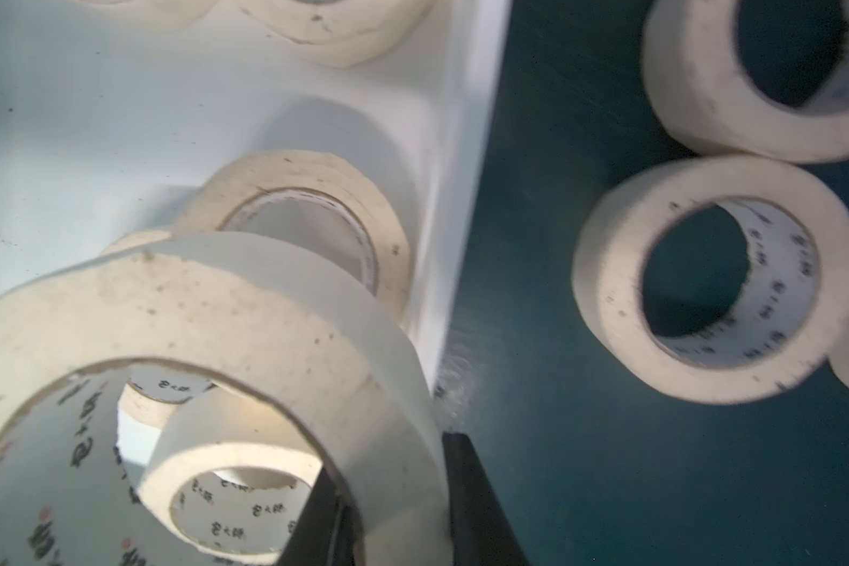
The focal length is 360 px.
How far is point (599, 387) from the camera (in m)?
0.228
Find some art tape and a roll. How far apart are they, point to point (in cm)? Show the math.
Art tape: pixel (17, 511), depth ≈ 8.3 cm
Roll: pixel (758, 350), depth ≈ 18.3 cm
Offset across the image ≈ 27.5 cm
Depth offset = 18.3 - 8.3 = 10.0 cm
Distance = √(offset across the image² + depth offset²) = √(27.5² + 10.0²) = 29.3 cm
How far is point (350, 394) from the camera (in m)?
0.065
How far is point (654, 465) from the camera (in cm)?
23.1
